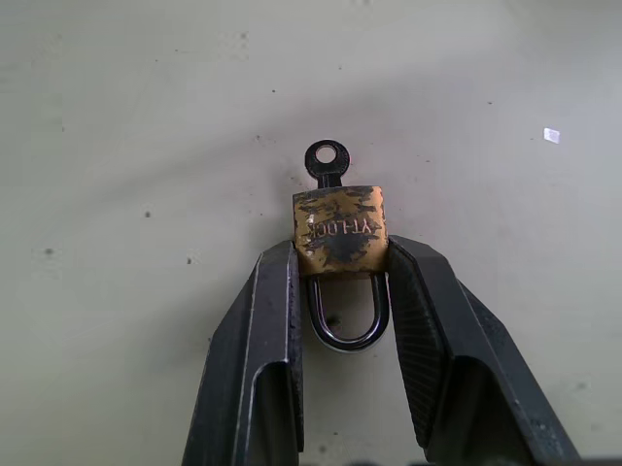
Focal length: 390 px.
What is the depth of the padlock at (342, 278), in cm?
10.1
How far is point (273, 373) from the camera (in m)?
0.061
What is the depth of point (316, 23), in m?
0.134
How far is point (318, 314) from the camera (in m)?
0.097
